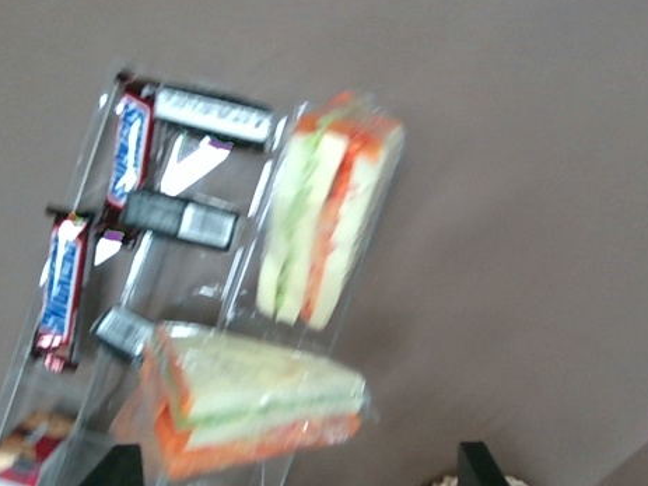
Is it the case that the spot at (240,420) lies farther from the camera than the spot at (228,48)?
no
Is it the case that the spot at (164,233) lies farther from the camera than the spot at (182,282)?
no
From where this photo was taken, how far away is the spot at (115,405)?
49.9 cm
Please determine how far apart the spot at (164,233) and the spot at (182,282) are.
12.3 cm
